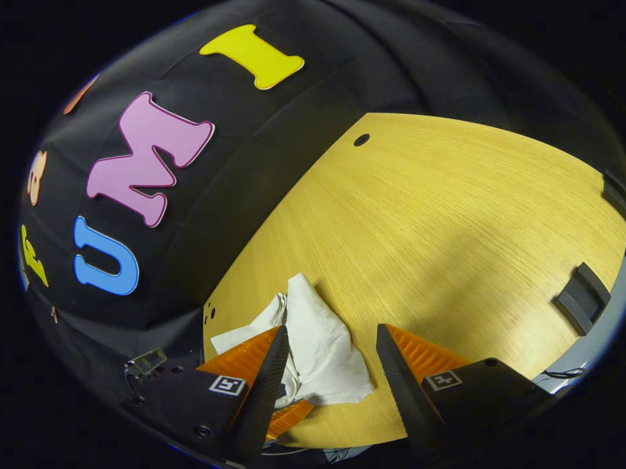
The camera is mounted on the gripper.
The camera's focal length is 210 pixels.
[INFO] the spot at <481, 158> distance to camera (inches): 9.1
[INFO] lens-to-counter at <431, 215> distance (inches): 10.5
[INFO] range to the trousers at <317, 345> (inches): 10.3
[INFO] the spot at <276, 271> depth estimate (inches): 19.8
[INFO] the spot at <346, 193>/the spot at <428, 193> farther from lens: spot at <346, 193>
[INFO] depth to the spot at <312, 304> (inches): 11.5
[INFO] distance from camera to the spot at <178, 228> (inches): 22.9
